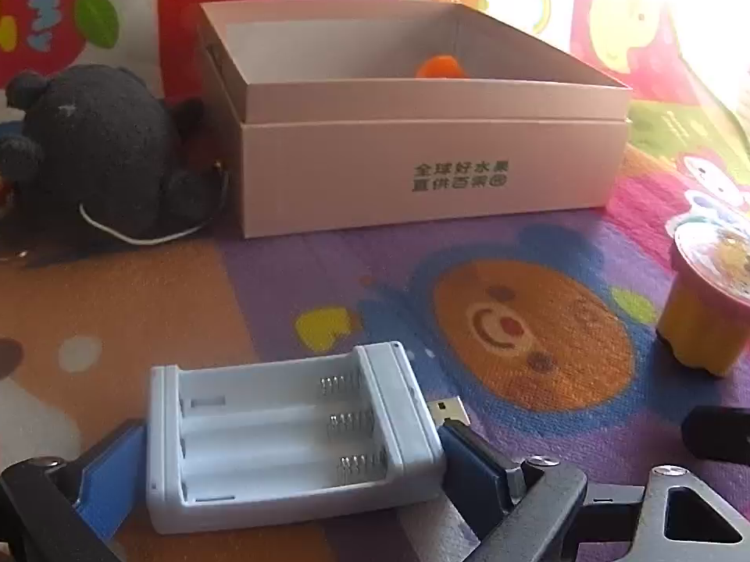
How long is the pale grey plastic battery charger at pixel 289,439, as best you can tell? about 7.0cm
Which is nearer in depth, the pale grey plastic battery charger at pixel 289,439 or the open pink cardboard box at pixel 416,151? the pale grey plastic battery charger
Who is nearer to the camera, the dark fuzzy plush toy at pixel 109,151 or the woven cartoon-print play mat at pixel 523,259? the dark fuzzy plush toy
